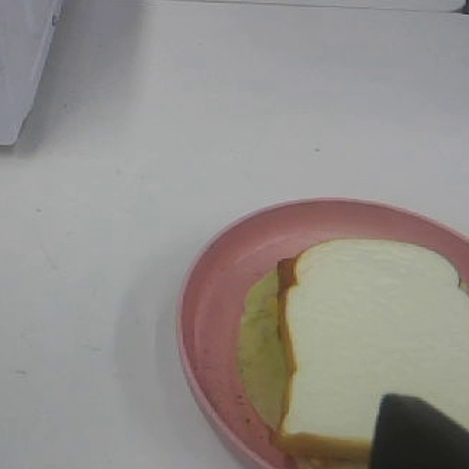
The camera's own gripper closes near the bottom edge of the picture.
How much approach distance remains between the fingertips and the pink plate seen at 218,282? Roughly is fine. 31 cm
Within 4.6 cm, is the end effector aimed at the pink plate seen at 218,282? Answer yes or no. no
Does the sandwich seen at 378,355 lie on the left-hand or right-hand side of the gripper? right
